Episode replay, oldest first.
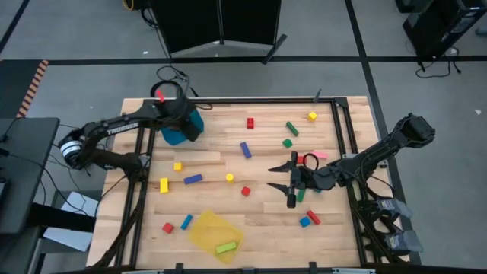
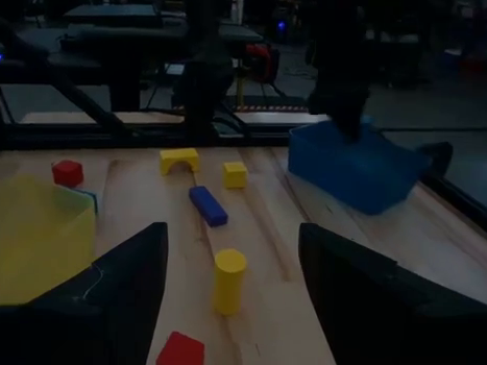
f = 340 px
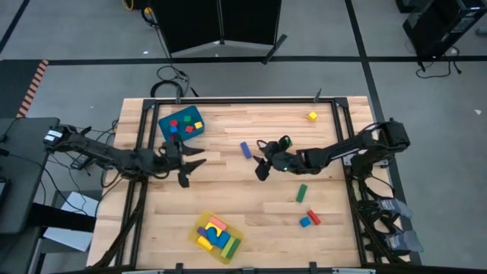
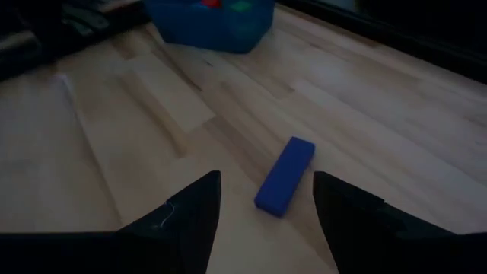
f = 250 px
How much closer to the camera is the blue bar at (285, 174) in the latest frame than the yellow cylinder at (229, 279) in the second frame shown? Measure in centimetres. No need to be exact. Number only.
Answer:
9
